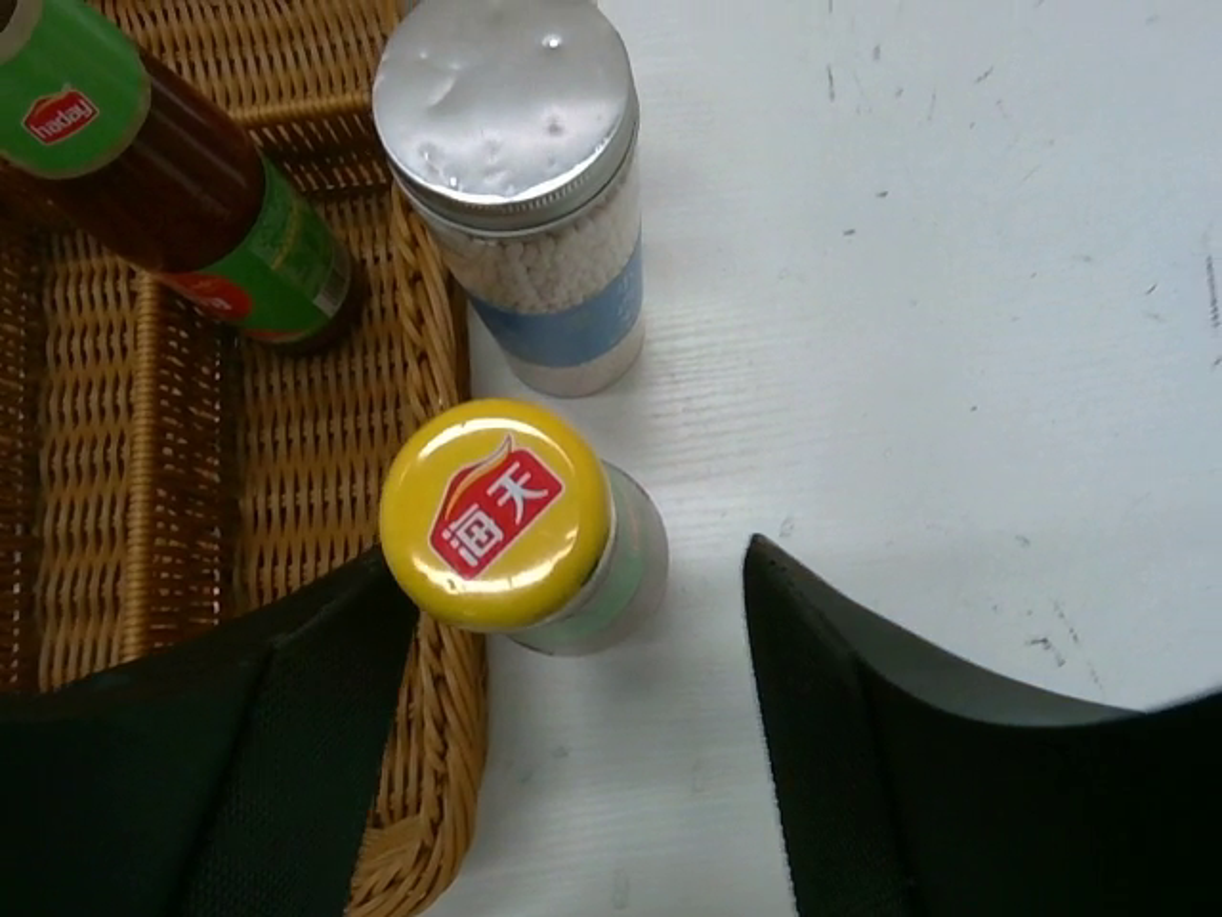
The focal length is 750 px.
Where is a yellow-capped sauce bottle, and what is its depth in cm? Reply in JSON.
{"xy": [520, 535], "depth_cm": 10.1}
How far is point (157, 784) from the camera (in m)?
0.062
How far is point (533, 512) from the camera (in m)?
0.102
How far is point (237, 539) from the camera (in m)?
0.290
